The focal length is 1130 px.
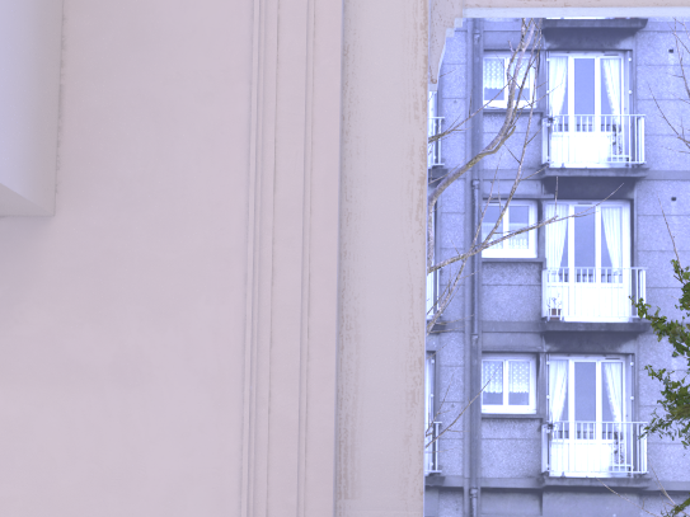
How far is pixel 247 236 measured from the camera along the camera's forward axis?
1396 millimetres

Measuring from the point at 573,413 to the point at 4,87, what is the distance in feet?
12.1

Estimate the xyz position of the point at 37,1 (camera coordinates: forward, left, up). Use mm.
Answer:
(1368, 363, 302)

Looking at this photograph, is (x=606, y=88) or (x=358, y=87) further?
(x=606, y=88)

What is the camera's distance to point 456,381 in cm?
466

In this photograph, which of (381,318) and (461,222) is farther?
(461,222)

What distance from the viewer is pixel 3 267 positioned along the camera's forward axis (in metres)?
1.41

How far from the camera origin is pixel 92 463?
53.7 inches

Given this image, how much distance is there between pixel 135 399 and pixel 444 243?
3.46 meters

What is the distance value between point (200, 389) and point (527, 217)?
11.6ft

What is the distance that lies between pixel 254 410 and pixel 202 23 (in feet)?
1.61

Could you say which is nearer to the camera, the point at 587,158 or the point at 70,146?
the point at 70,146

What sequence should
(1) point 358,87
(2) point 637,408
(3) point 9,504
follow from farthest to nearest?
(2) point 637,408, (1) point 358,87, (3) point 9,504

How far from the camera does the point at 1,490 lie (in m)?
1.37

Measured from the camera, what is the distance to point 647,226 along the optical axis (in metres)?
4.71

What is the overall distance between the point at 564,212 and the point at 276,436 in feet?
11.7

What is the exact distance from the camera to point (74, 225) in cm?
142

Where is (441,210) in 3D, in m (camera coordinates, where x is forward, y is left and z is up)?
(4.78, -0.41, 0.20)

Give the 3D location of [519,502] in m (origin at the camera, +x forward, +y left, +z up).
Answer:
(4.56, -0.72, -1.00)

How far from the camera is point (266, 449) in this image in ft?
4.40

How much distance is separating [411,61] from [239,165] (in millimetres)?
258

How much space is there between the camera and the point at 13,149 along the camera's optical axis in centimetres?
128

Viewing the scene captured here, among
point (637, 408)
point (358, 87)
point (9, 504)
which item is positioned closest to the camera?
point (9, 504)
